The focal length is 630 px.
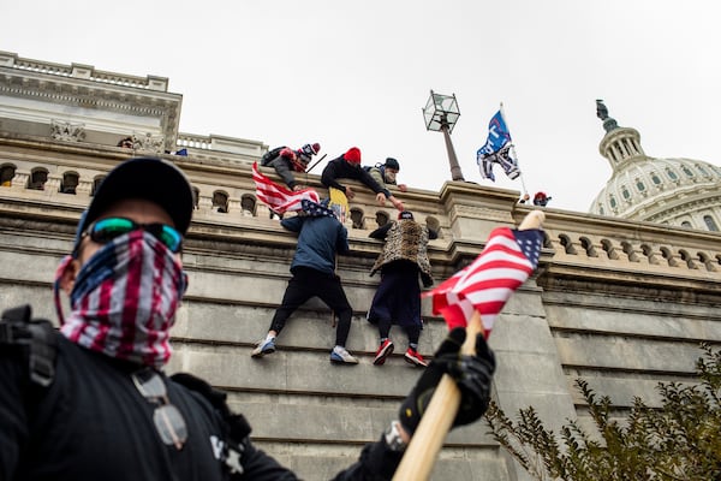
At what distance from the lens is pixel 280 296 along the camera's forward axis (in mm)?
8148

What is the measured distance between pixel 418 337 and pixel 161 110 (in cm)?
2798

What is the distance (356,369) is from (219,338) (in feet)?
5.60

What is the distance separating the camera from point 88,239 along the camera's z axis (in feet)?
7.90

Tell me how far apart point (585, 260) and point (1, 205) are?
8628 millimetres

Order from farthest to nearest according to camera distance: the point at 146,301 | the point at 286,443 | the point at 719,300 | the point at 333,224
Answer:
the point at 719,300, the point at 333,224, the point at 286,443, the point at 146,301

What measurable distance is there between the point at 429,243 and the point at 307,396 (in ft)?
10.2

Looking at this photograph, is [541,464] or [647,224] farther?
[647,224]

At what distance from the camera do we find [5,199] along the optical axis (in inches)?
299

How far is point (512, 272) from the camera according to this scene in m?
3.19

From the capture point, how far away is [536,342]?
341 inches

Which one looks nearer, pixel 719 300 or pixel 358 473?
pixel 358 473

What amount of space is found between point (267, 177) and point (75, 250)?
7.03m

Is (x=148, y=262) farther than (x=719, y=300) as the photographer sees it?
No

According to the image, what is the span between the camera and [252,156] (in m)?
34.7

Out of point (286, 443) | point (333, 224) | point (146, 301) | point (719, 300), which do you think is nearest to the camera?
point (146, 301)

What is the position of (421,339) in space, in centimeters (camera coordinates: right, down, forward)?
(81, 133, 838)

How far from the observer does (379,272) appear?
8828mm

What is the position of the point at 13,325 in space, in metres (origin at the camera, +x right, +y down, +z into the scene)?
(-0.94, 0.23, 1.70)

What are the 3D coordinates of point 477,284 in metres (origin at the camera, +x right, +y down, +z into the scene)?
(0.59, 0.22, 3.14)

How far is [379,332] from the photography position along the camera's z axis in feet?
26.8

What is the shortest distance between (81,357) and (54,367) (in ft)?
0.68

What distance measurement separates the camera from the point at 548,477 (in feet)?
24.2
